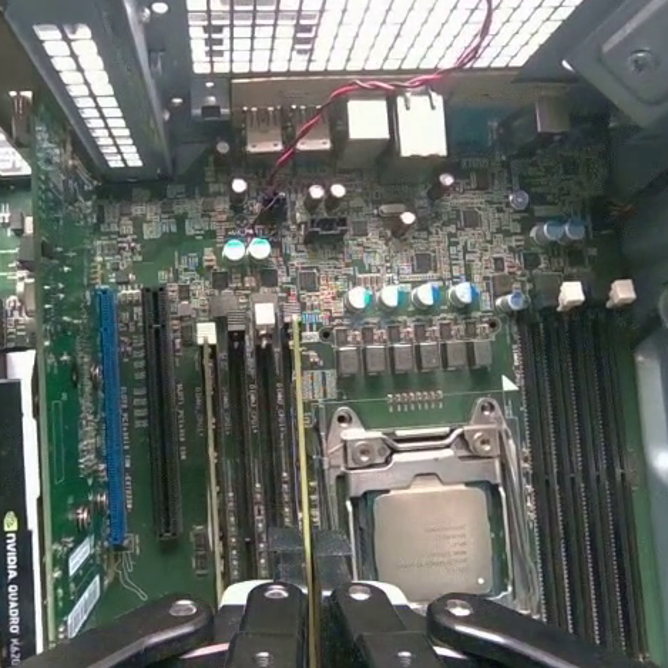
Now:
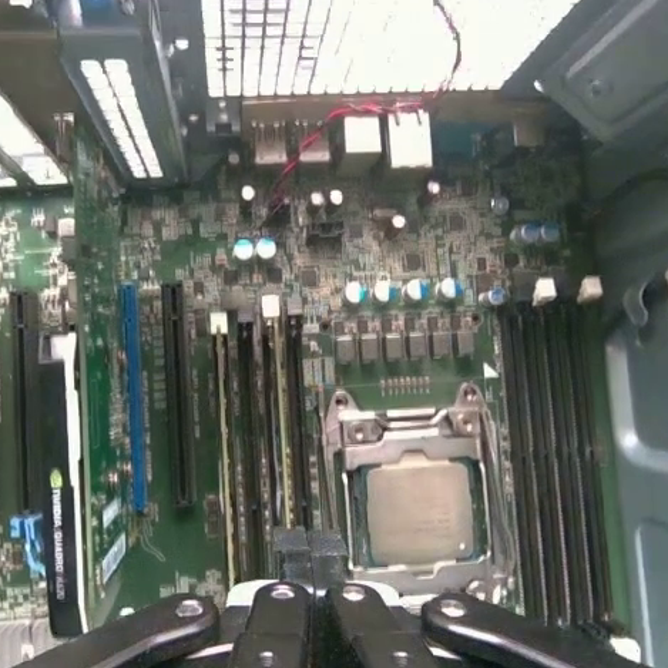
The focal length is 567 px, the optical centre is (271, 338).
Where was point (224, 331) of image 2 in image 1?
[212, 340]
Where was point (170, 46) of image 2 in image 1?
[144, 9]
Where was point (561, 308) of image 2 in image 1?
[589, 314]
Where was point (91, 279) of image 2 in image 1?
[55, 284]
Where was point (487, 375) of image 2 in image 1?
[506, 388]
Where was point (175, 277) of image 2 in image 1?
[158, 280]
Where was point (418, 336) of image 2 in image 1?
[429, 345]
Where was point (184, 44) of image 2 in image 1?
[162, 8]
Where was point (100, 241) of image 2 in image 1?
[67, 239]
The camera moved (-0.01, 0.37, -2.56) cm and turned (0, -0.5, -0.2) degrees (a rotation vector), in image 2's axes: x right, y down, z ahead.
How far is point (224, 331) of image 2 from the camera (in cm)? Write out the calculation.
Match in image 1: (212, 340)
Lens distortion: small
Corrected for the turn = (212, 340) rotated by (0, 0.5, 0.2) degrees = (217, 340)
Shift in y = 340 - 331 = 9 px, too small to triangulate
Depth ~ 22.2 cm
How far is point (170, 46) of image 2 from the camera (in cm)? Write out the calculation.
Match in image 1: (144, 9)
Lens distortion: small
Corrected for the turn = (144, 9) rotated by (0, 0.5, 0.2) degrees = (150, 9)
Shift in y = 9 - 46 = -37 px
Pixels from centre = 9 - 338 = -329 px
Depth = (focal length * move down - pixels from centre * move ahead) / shift = (567 * 0.37 - (-329) * (-2.56)) / (-37) = (209.79 - 842.24) / (-37) = -632.45 / (-37) = 17.1 cm
